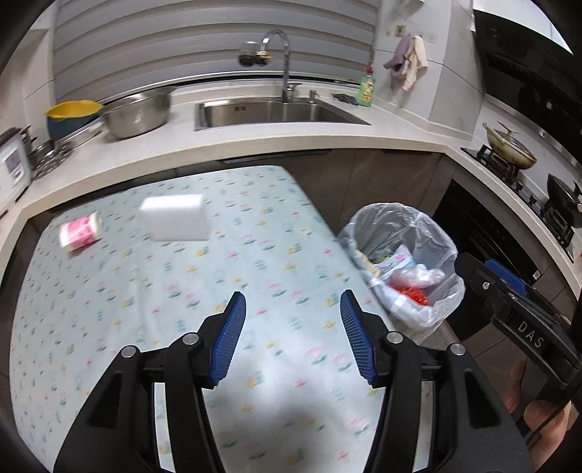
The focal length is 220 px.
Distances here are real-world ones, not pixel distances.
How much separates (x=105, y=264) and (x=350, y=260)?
0.395 m

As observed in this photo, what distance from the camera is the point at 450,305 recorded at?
0.922ft

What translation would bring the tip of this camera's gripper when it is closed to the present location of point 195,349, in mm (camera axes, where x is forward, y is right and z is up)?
(-62, -35, -6)

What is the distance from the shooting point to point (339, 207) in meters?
0.769

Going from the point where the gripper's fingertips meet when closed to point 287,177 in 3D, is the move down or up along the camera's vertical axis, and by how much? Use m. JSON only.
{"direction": "up", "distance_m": 0.165}

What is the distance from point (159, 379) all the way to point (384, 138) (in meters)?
0.730

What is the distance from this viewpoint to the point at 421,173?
0.824 meters

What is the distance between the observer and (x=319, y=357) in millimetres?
220

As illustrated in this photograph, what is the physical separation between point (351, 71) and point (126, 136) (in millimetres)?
1149

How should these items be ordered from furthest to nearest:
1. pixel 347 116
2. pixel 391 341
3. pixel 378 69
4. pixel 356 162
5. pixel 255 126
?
pixel 378 69
pixel 347 116
pixel 356 162
pixel 255 126
pixel 391 341

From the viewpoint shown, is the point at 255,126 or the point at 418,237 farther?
the point at 255,126

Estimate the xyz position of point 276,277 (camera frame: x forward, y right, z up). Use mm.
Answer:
(294, -20, -54)

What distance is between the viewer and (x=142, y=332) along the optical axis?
0.695ft

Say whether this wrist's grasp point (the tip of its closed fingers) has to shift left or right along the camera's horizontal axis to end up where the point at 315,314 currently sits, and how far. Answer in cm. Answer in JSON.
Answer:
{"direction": "right", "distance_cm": 2.8}

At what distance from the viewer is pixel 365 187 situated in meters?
0.748

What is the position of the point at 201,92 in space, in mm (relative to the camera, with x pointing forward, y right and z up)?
(762, -388, 620)

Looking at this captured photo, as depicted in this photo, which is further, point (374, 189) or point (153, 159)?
point (374, 189)

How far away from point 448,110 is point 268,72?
0.901 meters

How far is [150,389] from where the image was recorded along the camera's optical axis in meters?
0.058

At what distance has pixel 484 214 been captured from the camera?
26.09 inches

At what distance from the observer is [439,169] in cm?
83.0

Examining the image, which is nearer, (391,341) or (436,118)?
(391,341)

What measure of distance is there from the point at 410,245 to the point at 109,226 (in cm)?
64.5

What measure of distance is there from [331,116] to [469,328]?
3.902 feet

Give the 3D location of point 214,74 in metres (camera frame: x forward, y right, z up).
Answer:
(0.764, -0.344, 0.719)

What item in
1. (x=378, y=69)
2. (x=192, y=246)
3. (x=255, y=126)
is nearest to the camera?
(x=192, y=246)

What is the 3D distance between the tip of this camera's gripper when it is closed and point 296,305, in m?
0.143
